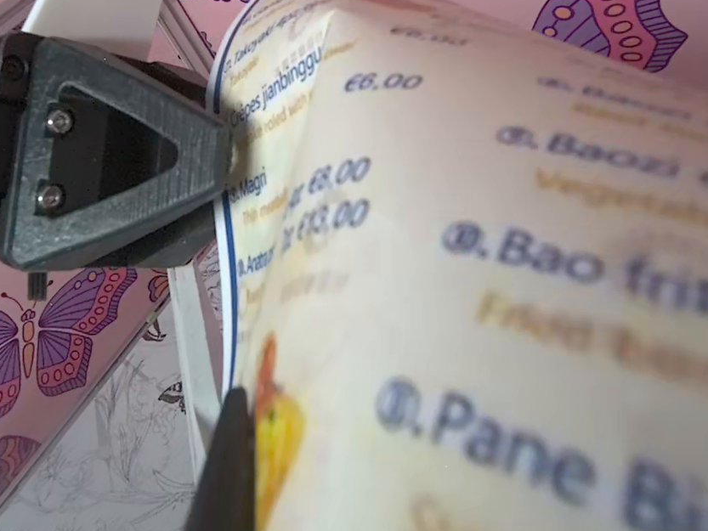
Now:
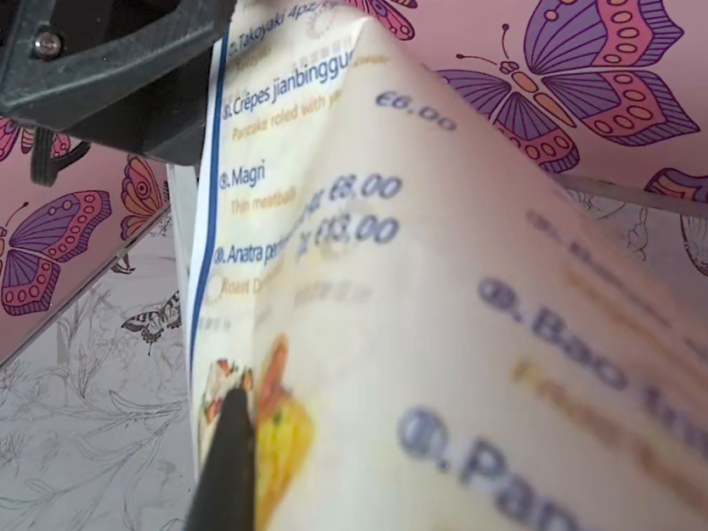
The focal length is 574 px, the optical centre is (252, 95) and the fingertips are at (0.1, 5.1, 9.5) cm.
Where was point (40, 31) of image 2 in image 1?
[40, 185]
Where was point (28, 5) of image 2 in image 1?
[24, 158]
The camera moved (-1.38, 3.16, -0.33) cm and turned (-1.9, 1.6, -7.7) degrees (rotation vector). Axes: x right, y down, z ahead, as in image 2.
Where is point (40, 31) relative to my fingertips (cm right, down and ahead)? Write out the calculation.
In image 1: (40, 185)
Lens distortion: small, but non-square pixels can throw off triangulation
Depth by eye ≈ 16.9 cm
Right of the camera = (x − centre x) × depth / focal length = (40 − 252) × 16.9 / 574 = -6.2 cm
Down from the camera = (y − centre y) × depth / focal length = (31 − 95) × 16.9 / 574 = -1.9 cm
From the fingertips = (right, down, depth) − fingertips = (-6.2, -1.9, 16.9) − (0.1, 5.1, 9.5) = (-6.3, -7.0, 7.4) cm
Would closing now pinch that exact spot? no
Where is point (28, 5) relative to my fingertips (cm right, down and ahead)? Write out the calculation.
In image 1: (24, 158)
Lens distortion: small, but non-square pixels can throw off triangulation
Depth by eye ≈ 17.3 cm
Right of the camera ≈ -6.8 cm
Down from the camera ≈ -2.5 cm
From the fingertips = (right, down, depth) − fingertips = (-6.8, -2.5, 17.3) − (0.1, 5.1, 9.5) = (-6.9, -7.6, 7.8) cm
Would closing now pinch that exact spot? no
